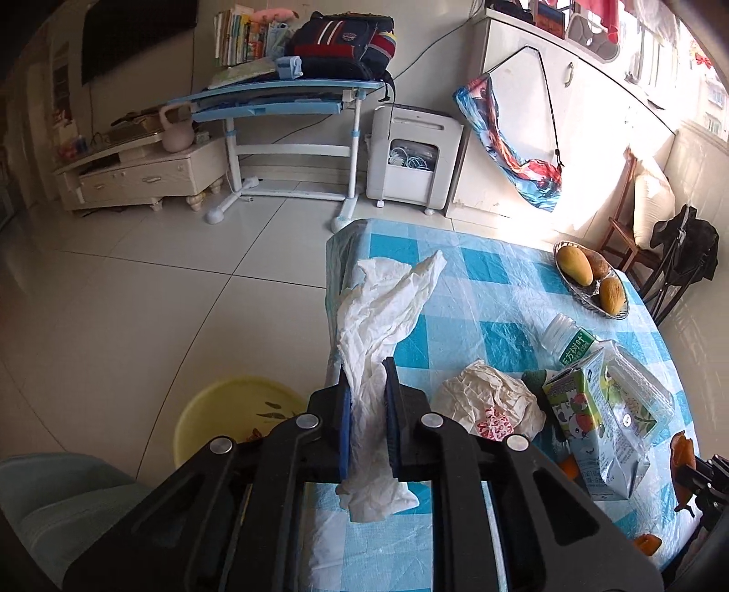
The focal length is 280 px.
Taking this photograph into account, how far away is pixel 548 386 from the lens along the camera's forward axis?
167 mm

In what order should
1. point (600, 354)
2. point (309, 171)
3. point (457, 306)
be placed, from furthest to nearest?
point (309, 171)
point (457, 306)
point (600, 354)

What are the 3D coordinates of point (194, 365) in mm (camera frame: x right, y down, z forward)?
(-440, 185, 626)

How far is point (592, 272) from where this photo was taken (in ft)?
1.000

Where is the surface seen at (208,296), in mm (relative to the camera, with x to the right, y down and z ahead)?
(-488, 5, 797)

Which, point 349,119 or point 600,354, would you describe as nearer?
point 600,354

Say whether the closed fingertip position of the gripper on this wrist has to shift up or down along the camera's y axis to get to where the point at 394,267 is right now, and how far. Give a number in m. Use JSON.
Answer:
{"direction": "up", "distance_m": 0.049}

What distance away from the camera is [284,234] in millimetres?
1055

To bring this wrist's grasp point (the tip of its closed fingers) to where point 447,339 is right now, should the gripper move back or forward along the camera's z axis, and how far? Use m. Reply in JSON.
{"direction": "forward", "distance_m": 0.104}

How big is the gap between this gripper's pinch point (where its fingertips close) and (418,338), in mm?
112

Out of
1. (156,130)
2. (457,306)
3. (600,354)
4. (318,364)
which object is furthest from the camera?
(156,130)

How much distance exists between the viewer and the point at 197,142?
1.029 m

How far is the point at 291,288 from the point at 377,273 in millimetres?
762

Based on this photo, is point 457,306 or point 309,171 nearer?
point 457,306

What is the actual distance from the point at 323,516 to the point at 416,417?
0.114 m

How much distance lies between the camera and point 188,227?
105.8 cm

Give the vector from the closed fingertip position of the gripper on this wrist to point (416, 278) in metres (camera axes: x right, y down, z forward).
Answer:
(0.027, -0.043, 0.006)

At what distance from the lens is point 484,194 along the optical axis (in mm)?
1111

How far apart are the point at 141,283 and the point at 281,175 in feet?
3.030

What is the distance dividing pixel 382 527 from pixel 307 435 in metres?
0.119

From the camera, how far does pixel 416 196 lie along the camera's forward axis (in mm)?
1170

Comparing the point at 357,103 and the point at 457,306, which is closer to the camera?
the point at 457,306

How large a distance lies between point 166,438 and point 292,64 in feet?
3.474

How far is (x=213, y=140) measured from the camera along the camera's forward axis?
3.443 ft

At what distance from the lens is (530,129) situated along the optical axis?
0.837 metres

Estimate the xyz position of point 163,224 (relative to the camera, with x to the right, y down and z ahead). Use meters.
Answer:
(-0.951, -0.338, 1.070)

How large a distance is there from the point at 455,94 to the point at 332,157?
705 millimetres
